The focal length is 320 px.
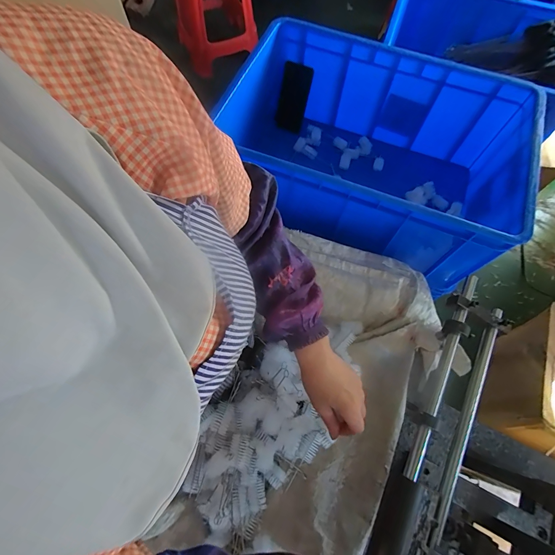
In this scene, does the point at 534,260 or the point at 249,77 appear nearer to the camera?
the point at 249,77

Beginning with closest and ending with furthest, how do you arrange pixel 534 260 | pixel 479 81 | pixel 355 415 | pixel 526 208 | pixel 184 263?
pixel 184 263
pixel 355 415
pixel 526 208
pixel 479 81
pixel 534 260

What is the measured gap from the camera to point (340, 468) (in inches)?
19.06

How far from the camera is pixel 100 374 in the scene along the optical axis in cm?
17.1

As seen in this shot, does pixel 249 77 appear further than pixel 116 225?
Yes

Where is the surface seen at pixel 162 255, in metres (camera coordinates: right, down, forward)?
(-0.069, -0.013, 0.192)

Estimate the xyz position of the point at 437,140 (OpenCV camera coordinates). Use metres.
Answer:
(0.436, -0.372, 0.873)

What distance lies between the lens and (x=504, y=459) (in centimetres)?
49.8

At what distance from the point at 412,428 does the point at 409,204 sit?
368mm

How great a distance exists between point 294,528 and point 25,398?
454 millimetres

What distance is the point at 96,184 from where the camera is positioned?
0.146 meters

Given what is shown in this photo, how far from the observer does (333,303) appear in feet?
1.874

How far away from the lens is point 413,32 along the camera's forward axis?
1.325 meters

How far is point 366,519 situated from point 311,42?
0.965 meters

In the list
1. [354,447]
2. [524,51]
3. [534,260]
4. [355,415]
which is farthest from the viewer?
[534,260]

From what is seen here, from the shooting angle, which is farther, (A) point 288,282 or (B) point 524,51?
(B) point 524,51

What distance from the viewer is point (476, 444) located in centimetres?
51.0

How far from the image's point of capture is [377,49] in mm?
736

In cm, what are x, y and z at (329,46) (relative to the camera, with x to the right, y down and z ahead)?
(12.5, -55.4, 76.8)

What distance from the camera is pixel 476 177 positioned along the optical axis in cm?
85.9

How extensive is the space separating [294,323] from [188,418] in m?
0.204

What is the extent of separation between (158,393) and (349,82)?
0.896 m

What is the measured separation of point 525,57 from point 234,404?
1478 mm
